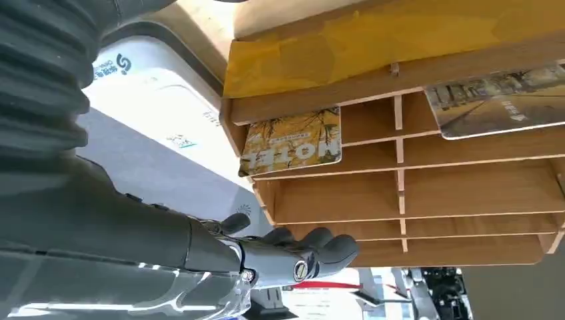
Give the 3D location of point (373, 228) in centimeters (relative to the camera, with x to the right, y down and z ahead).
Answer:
(7.4, 5.4, 23.4)

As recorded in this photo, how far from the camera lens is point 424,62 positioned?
146mm

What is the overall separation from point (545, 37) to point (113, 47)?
0.231 m

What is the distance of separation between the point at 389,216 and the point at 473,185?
0.063 metres

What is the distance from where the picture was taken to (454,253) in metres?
0.232

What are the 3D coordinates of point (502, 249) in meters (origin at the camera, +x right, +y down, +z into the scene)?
(0.171, 0.068, 0.222)

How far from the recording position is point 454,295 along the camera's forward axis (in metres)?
1.823

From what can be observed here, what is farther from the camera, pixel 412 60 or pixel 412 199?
pixel 412 199

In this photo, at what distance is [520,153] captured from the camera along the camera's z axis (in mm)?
160

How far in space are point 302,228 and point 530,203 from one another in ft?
0.530

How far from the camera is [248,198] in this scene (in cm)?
159.3

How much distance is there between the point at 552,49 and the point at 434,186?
0.110m

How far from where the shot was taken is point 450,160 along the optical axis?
170 mm

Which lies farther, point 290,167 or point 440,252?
point 440,252

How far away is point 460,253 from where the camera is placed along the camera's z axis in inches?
9.07

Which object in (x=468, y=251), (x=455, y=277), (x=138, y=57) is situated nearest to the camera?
(x=138, y=57)

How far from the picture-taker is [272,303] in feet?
4.569

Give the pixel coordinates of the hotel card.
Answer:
[294, 140]
